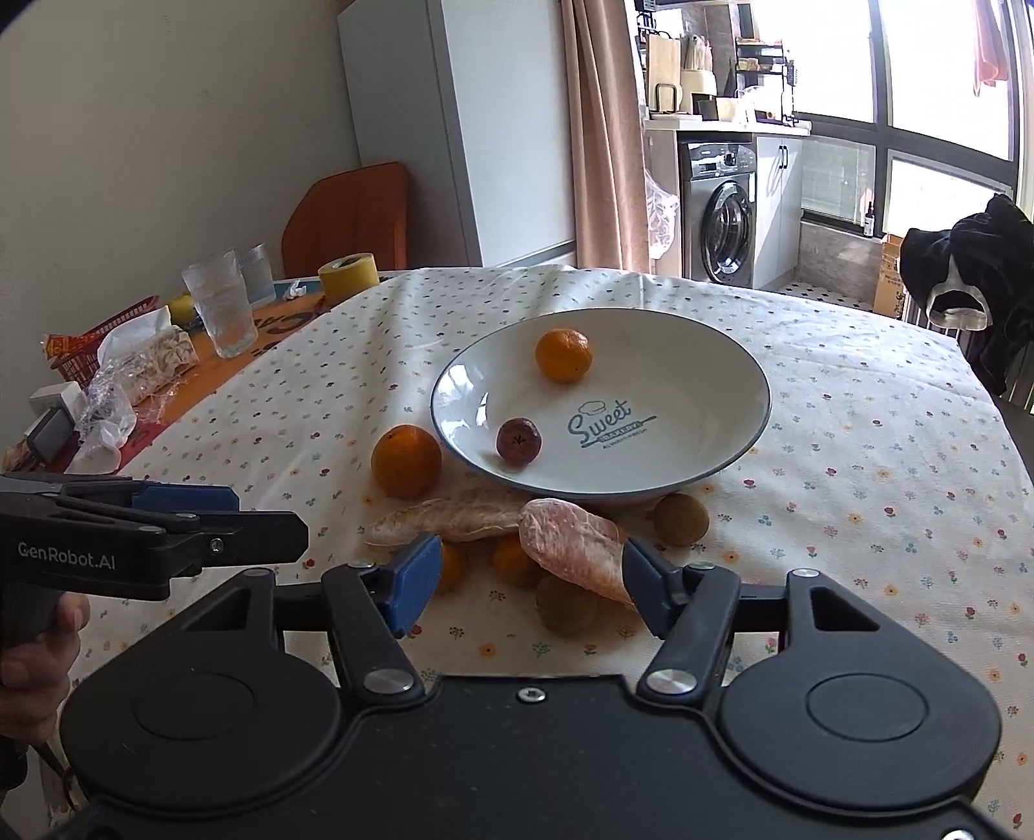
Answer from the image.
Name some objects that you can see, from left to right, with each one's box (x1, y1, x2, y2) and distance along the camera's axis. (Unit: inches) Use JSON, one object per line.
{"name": "clear drinking glass", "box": [182, 250, 258, 359], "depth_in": 18.6}
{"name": "clear drinking glass", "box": [238, 244, 275, 309], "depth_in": 25.3}
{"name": "orange chair", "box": [282, 162, 409, 278], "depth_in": 44.1}
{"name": "yellow tape roll", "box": [319, 253, 379, 306], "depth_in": 23.2}
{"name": "orange fruit", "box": [371, 425, 442, 499], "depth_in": 10.5}
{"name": "white plate", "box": [431, 308, 770, 502], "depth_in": 12.6}
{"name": "orange fruit", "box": [435, 541, 467, 594], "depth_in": 8.7}
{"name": "orange fruit", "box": [492, 534, 547, 589], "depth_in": 8.4}
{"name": "dark red fruit", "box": [496, 417, 542, 467], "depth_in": 10.9}
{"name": "orange fruit", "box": [535, 329, 593, 384], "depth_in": 13.4}
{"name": "brown round fruit", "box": [536, 576, 599, 636], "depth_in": 7.6}
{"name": "pink curtain", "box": [561, 0, 650, 272], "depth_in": 45.4}
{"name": "brown round fruit", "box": [653, 494, 710, 547], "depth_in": 8.8}
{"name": "washing machine", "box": [679, 142, 757, 288], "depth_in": 63.2}

